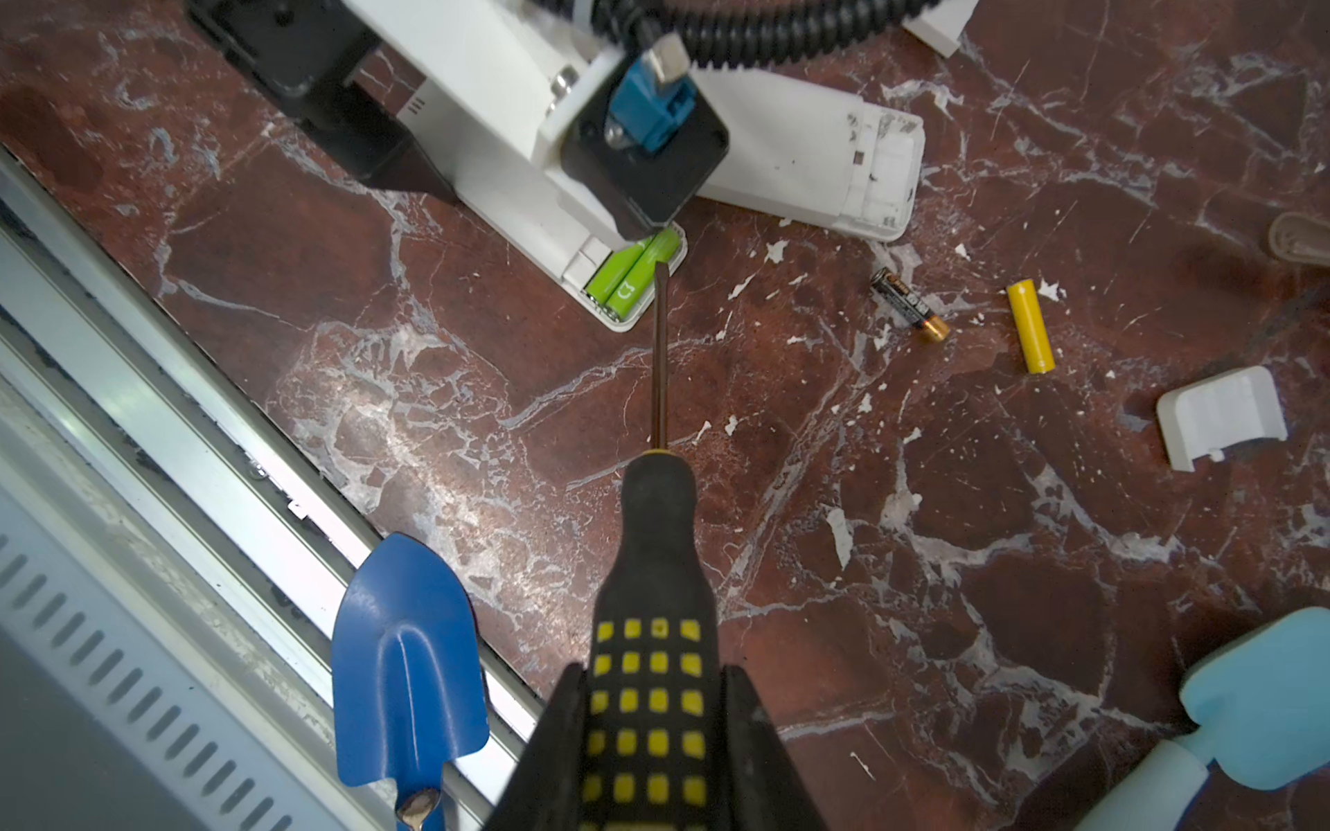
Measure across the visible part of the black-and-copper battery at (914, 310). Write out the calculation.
Physical span ≈ 4.5 cm
Edges: (875, 273), (945, 339)
Span in the image = √((945 - 875)² + (339 - 273)²) = 96 px
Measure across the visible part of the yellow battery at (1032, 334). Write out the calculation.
Physical span ≈ 4.2 cm
Edges: (1019, 283), (1043, 372)
Span in the image = √((1043 - 1019)² + (372 - 283)²) = 92 px
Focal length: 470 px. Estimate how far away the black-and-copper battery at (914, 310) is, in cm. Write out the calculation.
Depth = focal length × physical span / span in the image = 470 × 4.5 / 96 = 22.0 cm
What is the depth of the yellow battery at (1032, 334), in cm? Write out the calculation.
Depth = focal length × physical span / span in the image = 470 × 4.2 / 92 = 21.5 cm
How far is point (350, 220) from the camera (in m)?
0.214
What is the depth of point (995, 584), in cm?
23.5
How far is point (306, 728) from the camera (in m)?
0.209
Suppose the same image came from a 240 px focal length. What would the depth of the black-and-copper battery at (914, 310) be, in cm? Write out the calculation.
Depth = focal length × physical span / span in the image = 240 × 4.5 / 96 = 11.2 cm
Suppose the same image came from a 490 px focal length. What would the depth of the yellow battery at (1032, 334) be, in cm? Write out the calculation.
Depth = focal length × physical span / span in the image = 490 × 4.2 / 92 = 22.4 cm
